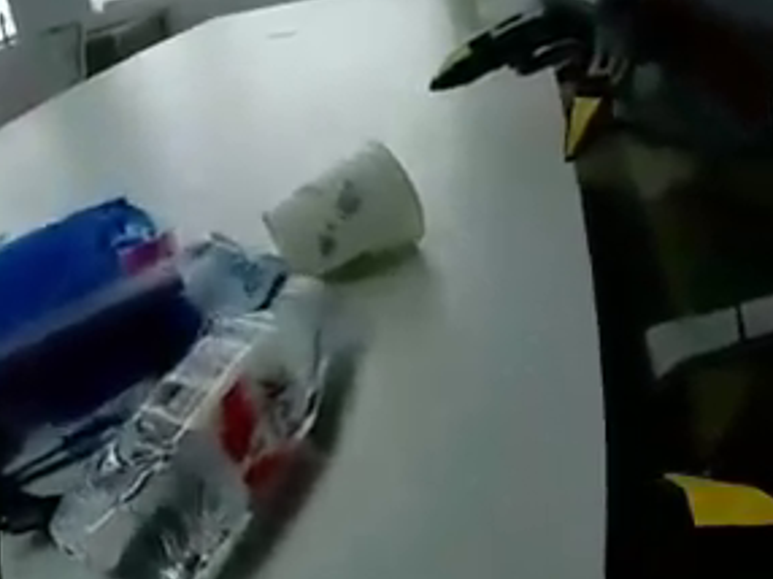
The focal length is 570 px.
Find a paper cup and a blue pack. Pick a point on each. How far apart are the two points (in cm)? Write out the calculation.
Paper cup: pixel (350, 209), depth: about 33.7 cm
Blue pack: pixel (44, 288), depth: about 28.7 cm
Gap across the image: about 17.5 cm
Depth gap = 33.7 - 28.7 = 5.0 cm
Straight-line distance = sqrt(gap across the image^2 + depth gap^2) = sqrt(17.5^2 + 5.0^2) = 18.2 cm
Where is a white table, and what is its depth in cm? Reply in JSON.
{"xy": [428, 428], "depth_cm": 24.4}
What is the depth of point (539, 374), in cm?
25.8
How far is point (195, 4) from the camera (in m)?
2.565
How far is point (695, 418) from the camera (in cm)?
41.0
